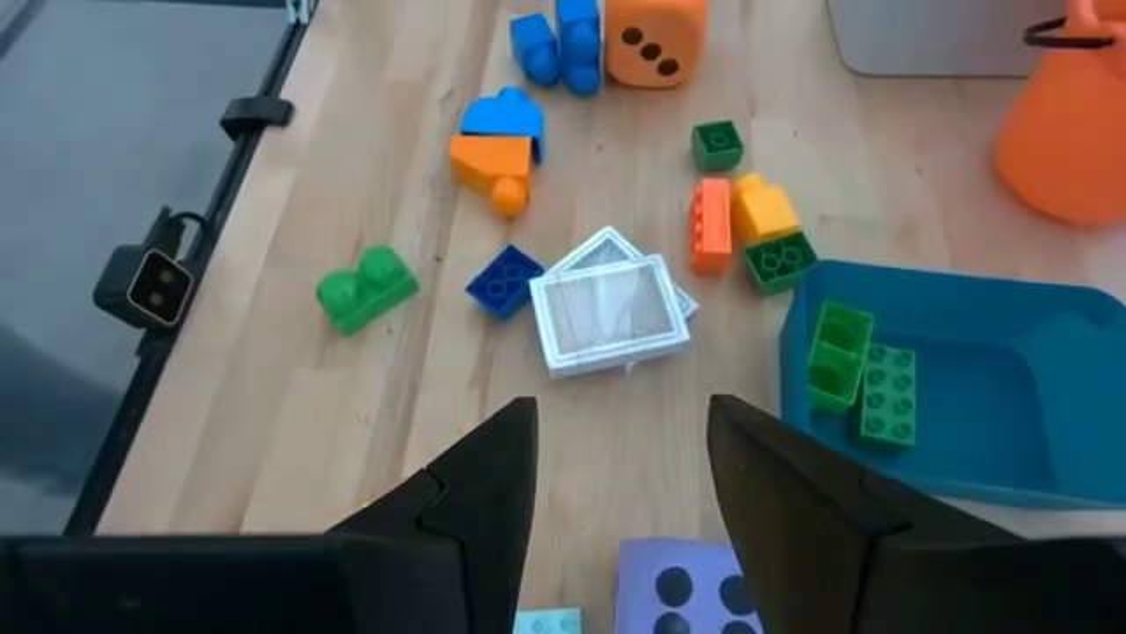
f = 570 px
1. If the image is turned a quarter turn clockwise, does the purple die at [678, 587] end up higher or lower than the bright green brick at [366, 287]?
Lower
2. If this image were projected onto a thin translucent screen, which side of the purple die at [678, 587] would the dark blue brick at [505, 279] seem to be on, right or left, to someone standing behind the screen?
Right
